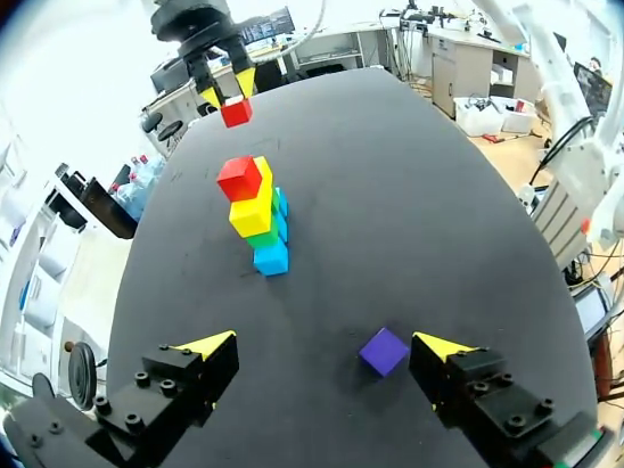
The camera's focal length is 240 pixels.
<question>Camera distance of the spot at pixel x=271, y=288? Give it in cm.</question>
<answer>26.3 cm.</answer>
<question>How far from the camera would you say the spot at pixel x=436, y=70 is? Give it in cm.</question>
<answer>151.8 cm.</answer>
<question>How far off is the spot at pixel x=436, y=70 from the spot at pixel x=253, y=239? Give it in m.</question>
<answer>2.238 m.</answer>
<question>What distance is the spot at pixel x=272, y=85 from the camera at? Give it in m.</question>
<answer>2.115 m.</answer>
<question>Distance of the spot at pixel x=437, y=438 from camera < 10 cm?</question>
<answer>No.</answer>
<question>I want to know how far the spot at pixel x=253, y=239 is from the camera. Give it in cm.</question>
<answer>24.4 cm.</answer>
